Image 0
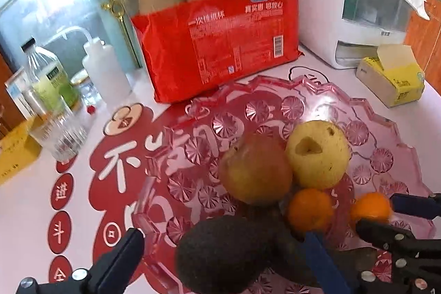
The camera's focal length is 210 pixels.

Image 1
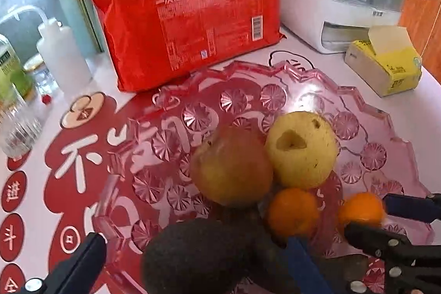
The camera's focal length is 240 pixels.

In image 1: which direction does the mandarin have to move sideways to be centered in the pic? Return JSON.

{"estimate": "left"}

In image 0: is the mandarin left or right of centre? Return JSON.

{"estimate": "right"}

